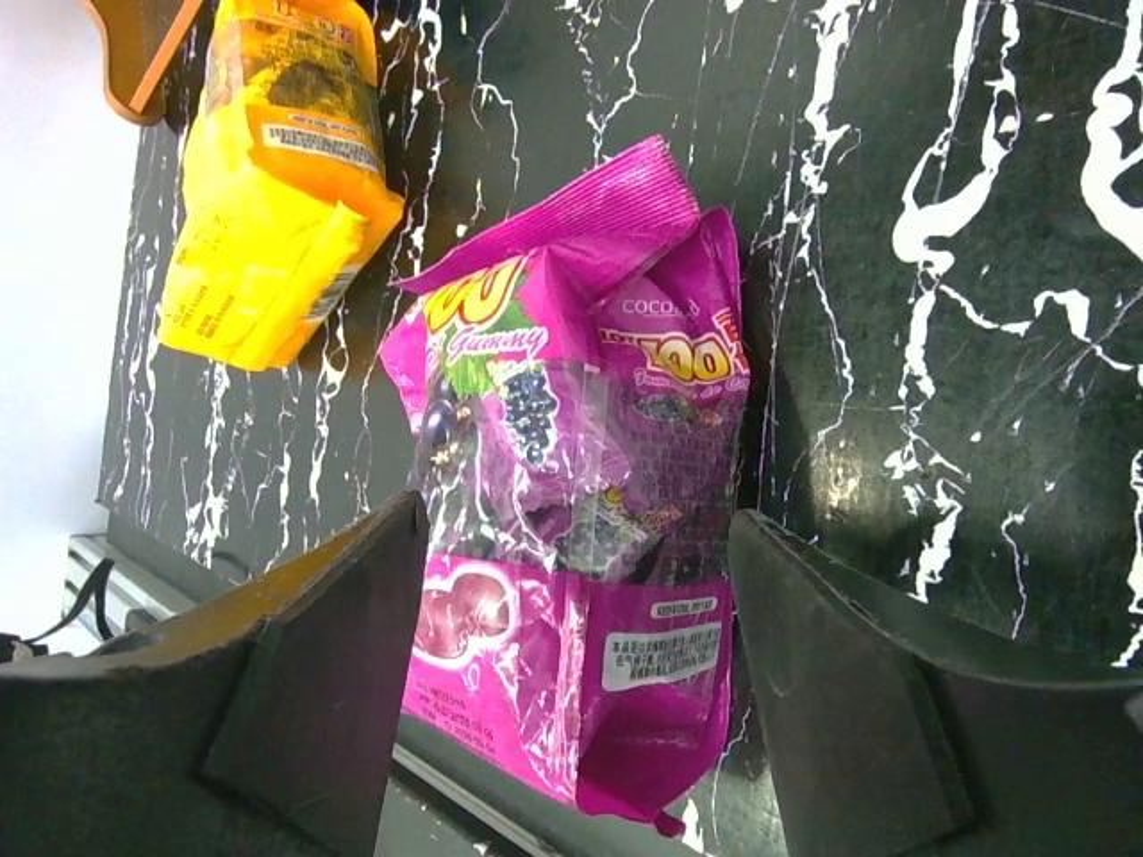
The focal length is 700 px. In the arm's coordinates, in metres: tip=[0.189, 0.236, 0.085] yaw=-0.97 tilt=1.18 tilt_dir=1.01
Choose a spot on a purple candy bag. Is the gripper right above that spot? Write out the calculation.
Purple candy bag: pixel (565, 365)
Spot straight below the gripper: (617, 527)
Error right in the picture ≈ -0.007 m
Error up in the picture ≈ 0.038 m
Picture right, in the arm's axes = (cos(yaw), sin(yaw)) = (cos(-0.97), sin(-0.97)) = (0.565, -0.825)
Picture up, in the arm's axes = (-sin(yaw), cos(yaw)) = (0.825, 0.565)
Move = error right · picture right + error up · picture up = -0.007 · (0.565, -0.825) + 0.038 · (0.825, 0.565) = (0.027, 0.027) m
New position = tip + move = (0.189, 0.236) + (0.027, 0.027) = (0.216, 0.263) m
Distance to move = √(0.027² + 0.027²) = 0.038 m
Lined up (within 0.02 m)? 0.038 ≥ 0.02, so no
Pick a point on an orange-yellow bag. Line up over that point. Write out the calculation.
Orange-yellow bag: pixel (292, 206)
Spot straight below the gripper: (617, 527)
Error right in the picture ≈ -0.160 m
Error up in the picture ≈ 0.130 m
Picture right, in the arm's axes = (cos(yaw), sin(yaw)) = (cos(-0.97), sin(-0.97)) = (0.565, -0.825)
Picture up, in the arm's axes = (-sin(yaw), cos(yaw)) = (0.825, 0.565)
Move = error right · picture right + error up · picture up = -0.160 · (0.565, -0.825) + 0.130 · (0.825, 0.565) = (0.017, 0.205) m
New position = tip + move = (0.189, 0.236) + (0.017, 0.205) = (0.206, 0.441) m
Distance to move = √(0.017² + 0.205²) = 0.206 m
Lined up already (within 0.02 m)? 0.206 ≥ 0.02, so no
